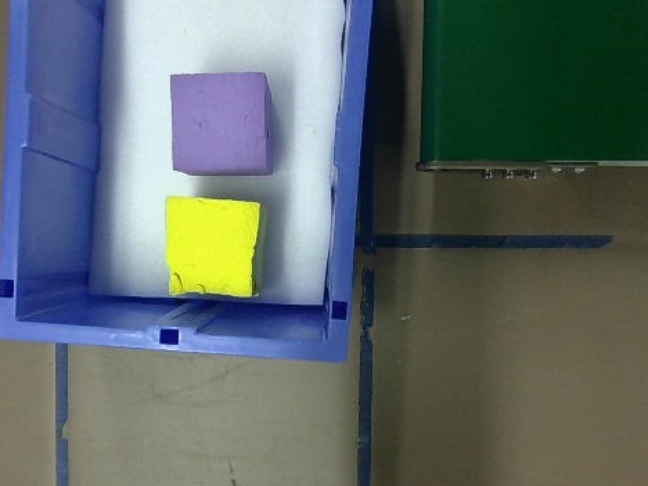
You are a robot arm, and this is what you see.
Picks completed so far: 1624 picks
Would you say the yellow block @ (215, 245) sits under 8 inches away from the camera? Answer yes or no.
=> No
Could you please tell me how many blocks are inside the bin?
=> Two blocks
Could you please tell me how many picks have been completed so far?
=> 1624 picks
Which is closer to where the photo was taken from, pixel (35, 428) or pixel (22, 216)? Reply in plain English.
=> Between pixel (35, 428) and pixel (22, 216), the one more in the foreground is pixel (22, 216).
What distance is the purple block @ (220, 122) from the camera at (inches)? Reply in plain English.
=> The picture puts the purple block @ (220, 122) at a depth of 16.3 inches.
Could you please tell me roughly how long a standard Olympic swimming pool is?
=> A standard Olympic swimming pool is 50 metres long.
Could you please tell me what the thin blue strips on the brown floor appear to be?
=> Strips of tape
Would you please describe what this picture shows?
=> A blue plastic bin with a white lining holds a purple block and a yellow block, next to a green surface and a brown floor marked with blue tape.
